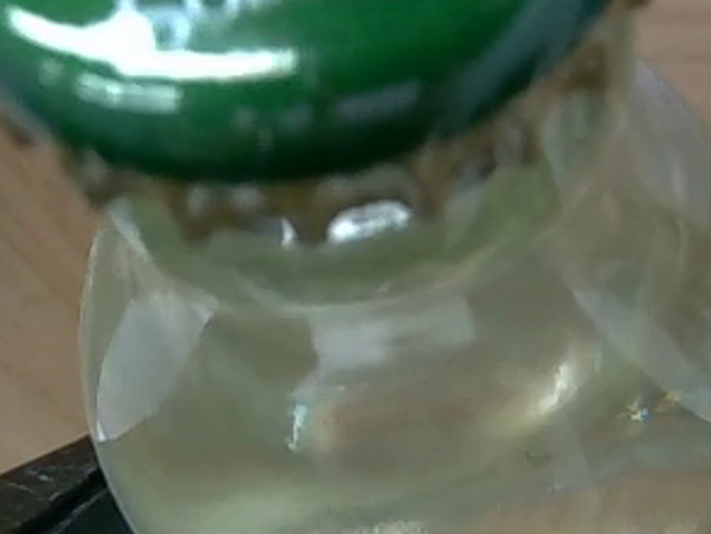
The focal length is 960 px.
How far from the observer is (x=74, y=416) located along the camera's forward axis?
19.2 centimetres

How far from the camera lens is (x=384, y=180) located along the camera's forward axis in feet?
0.19

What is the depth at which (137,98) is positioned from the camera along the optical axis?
0.05 metres

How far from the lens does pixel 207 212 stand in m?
0.06

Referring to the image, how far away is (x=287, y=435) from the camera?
0.09 metres

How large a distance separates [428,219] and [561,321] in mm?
24

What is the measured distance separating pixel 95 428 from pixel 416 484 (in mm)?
34

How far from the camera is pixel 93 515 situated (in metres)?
0.10

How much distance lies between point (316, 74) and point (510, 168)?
1.6 cm

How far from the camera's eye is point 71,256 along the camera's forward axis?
0.622 ft

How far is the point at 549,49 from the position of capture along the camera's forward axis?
5.3 centimetres

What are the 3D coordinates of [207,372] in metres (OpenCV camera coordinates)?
(-0.012, 0.009, 0.085)

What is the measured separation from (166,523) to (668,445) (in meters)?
0.05

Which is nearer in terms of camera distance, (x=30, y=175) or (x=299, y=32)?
(x=299, y=32)

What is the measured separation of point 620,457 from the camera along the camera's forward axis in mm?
87

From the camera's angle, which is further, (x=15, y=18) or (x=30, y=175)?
(x=30, y=175)

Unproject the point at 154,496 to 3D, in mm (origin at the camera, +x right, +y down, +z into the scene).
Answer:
(-19, 22, 94)

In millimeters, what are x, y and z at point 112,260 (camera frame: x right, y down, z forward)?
(-22, -1, 93)

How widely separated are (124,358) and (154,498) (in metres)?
0.01
